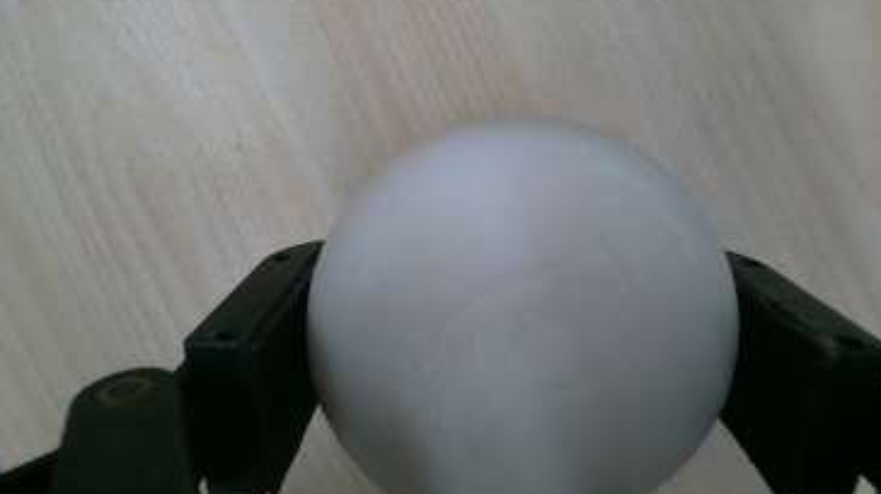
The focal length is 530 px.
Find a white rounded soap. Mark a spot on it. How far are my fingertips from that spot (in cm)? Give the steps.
Where the fingertips would meet: pixel (495, 265), depth ≈ 11.2 cm
White rounded soap: pixel (524, 299), depth ≈ 6.8 cm
Ahead = object depth − fingertip depth = 6.8 − 11.2 = -4.4 cm
Right of the fingertips ≈ 0.0 cm
Down from the fingertips ≈ 0.2 cm
Distance = √(ahead² + right² + down²) = √((-4.4)² + 0.0² + 0.2²) = 4.4 cm
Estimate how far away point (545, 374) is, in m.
0.069
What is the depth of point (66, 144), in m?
0.128
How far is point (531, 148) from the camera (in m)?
0.071
